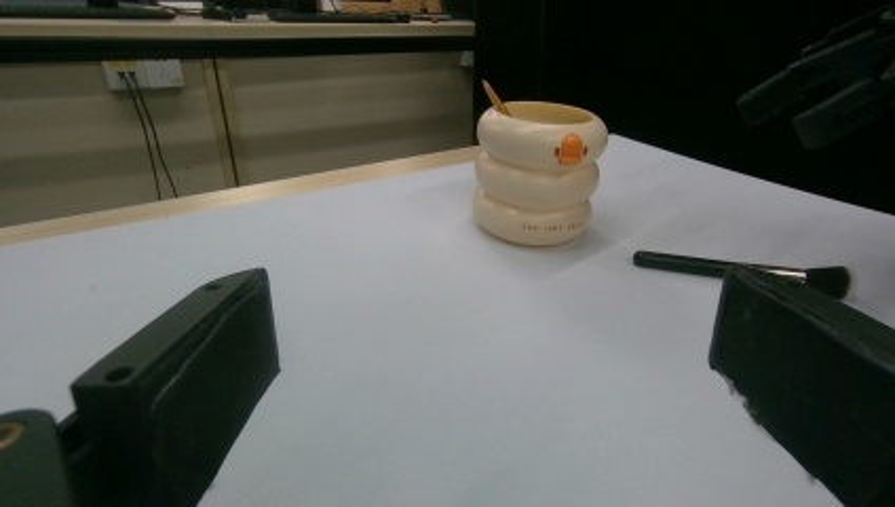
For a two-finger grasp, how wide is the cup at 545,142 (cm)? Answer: 9.6
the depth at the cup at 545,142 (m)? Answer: 0.328
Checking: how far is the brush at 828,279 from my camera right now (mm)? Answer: 324
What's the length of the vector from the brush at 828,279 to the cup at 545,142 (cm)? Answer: 22.4
